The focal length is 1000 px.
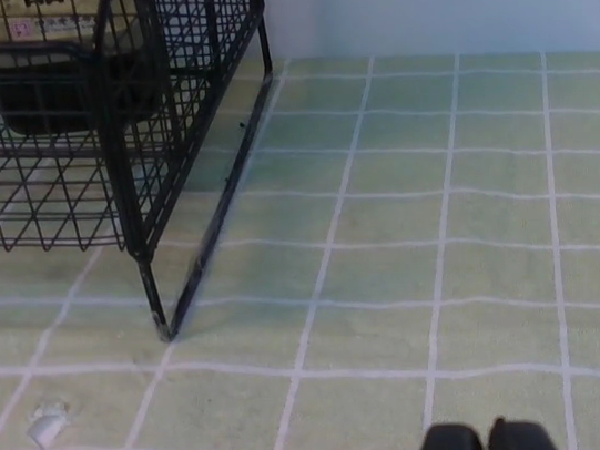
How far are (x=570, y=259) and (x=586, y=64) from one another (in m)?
0.19

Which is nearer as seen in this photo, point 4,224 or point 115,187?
point 115,187

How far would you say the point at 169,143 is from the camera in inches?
16.59

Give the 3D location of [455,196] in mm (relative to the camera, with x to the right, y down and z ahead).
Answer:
(71, -13, 456)

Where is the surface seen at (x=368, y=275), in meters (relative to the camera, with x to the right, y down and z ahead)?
(0.028, 0.021, 0.413)

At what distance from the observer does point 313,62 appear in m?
0.59

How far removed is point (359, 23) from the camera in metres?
0.58

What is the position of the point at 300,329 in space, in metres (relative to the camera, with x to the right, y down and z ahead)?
(0.000, 0.040, 0.388)

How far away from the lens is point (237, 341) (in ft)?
1.26

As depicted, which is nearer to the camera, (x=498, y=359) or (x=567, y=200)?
(x=498, y=359)

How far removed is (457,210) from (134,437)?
178mm

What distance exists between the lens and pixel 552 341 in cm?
36.9

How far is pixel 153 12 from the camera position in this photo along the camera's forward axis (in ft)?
1.32

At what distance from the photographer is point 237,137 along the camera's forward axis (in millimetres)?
521

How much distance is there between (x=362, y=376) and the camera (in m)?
0.36

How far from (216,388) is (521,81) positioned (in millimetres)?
275

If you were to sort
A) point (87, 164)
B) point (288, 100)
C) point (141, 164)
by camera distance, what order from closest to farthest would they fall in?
point (141, 164), point (87, 164), point (288, 100)

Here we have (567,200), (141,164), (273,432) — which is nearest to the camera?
(273,432)

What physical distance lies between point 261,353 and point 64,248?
0.12m

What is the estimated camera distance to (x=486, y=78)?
55.5 cm

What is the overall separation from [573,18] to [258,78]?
7.23 inches

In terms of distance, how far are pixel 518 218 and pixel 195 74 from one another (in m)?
0.16
